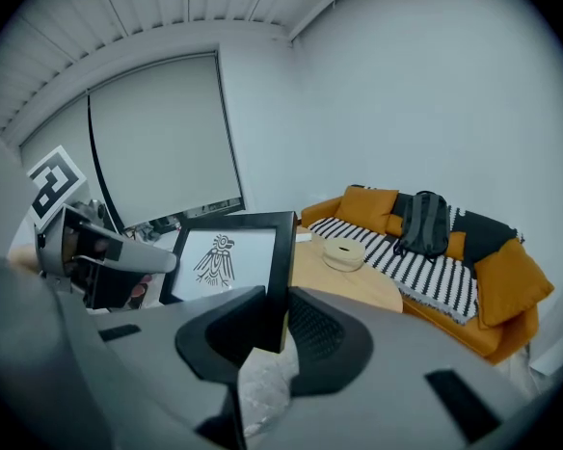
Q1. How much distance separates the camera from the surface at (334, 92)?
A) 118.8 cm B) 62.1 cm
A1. A

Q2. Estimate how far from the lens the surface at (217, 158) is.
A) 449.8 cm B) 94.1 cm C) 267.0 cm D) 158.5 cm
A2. D

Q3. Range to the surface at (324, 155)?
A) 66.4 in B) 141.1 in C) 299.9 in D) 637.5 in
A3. A

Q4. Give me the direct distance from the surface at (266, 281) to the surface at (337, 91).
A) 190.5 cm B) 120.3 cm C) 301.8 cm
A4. A

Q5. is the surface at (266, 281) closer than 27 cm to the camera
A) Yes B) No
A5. A

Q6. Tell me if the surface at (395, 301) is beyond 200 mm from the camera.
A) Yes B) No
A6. A

